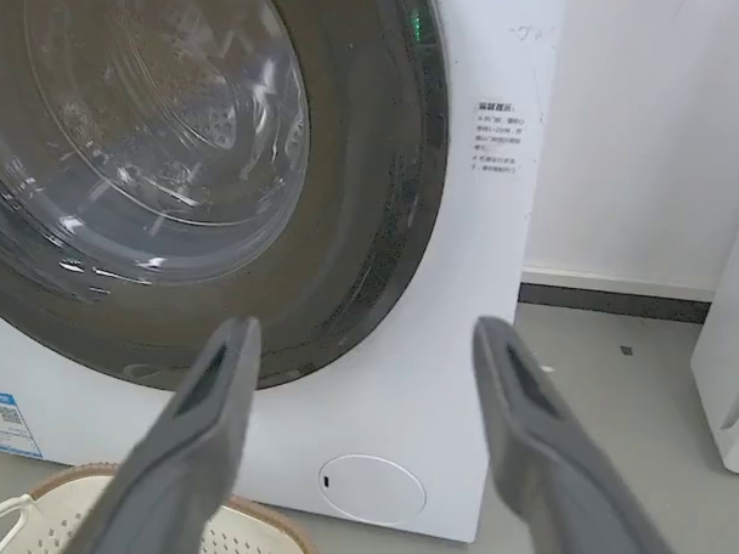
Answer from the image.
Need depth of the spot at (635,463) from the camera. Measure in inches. Approx. 30 inches.
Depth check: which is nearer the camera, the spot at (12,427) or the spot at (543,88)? The spot at (543,88).
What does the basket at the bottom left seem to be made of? The basket seems to be made of plastic.
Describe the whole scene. A white front-loading washing machine with a large round dark-rimmed door stands on a grey floor against a white wall. Part of a light-coloured basket with small holes and a brown rim is in front of it at the bottom left. Two grey gripper fingers reach in from the bottom, and part of another white object shows at the right edge.
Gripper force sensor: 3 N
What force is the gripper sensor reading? The gripper force sensor is reading 3 N.
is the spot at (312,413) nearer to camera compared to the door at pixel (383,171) No.
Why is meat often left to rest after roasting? Resting lets the juices settle back through the meat, so less is lost when it is cut.
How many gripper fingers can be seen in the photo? Two gripper fingers can be seen.
